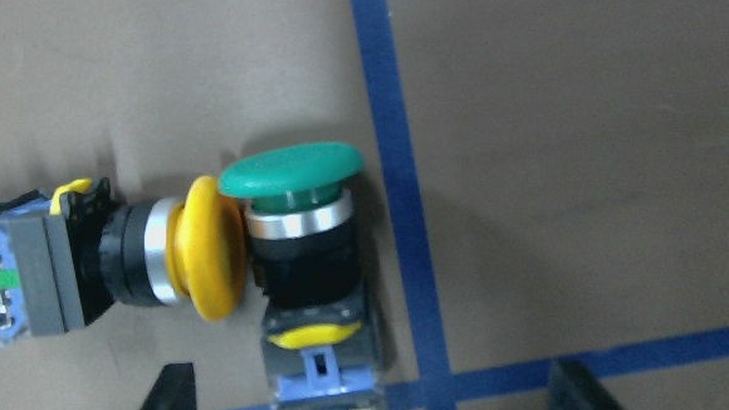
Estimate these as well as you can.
1. To drag the green-capped button near x=302, y=232 away from the yellow-capped button near x=115, y=258, should I pull it leftward in the picture?
No
2. Trimming the picture from its left side, which would disappear sooner: the green-capped button near x=302, y=232 or the yellow-capped button near x=115, y=258?
The yellow-capped button
